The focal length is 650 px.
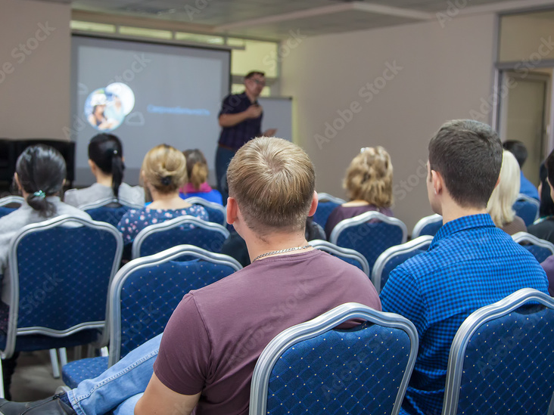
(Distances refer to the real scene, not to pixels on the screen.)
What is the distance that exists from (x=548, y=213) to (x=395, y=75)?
7.28m

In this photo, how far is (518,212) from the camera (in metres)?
4.45

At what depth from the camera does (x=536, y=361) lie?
4.69 ft

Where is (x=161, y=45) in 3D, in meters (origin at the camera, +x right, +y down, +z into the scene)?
(-1.75, -2.46, 10.08)

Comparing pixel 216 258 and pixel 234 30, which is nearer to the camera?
pixel 216 258

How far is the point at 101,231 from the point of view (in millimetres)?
2556

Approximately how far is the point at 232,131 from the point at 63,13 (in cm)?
399

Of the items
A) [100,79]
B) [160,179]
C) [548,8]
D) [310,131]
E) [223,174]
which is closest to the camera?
[160,179]

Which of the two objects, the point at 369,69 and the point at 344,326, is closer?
the point at 344,326

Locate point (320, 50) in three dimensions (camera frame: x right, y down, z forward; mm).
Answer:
(744, -2681, 11163)

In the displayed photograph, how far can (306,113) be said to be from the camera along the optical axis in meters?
11.6

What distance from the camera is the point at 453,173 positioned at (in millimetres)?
1602

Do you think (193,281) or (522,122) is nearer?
(193,281)

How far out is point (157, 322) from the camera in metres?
1.91

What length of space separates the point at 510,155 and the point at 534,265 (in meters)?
1.56

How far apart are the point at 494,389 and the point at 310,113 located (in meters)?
10.3

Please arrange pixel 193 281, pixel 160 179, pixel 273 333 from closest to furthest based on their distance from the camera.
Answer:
pixel 273 333 < pixel 193 281 < pixel 160 179

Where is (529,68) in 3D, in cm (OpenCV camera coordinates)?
(321, -177, 822)

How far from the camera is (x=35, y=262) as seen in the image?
96.8 inches

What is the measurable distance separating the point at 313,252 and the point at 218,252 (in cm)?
164

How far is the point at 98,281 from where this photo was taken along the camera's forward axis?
2.62m

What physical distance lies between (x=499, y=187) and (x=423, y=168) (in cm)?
671

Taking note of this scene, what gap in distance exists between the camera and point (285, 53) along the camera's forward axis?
469 inches
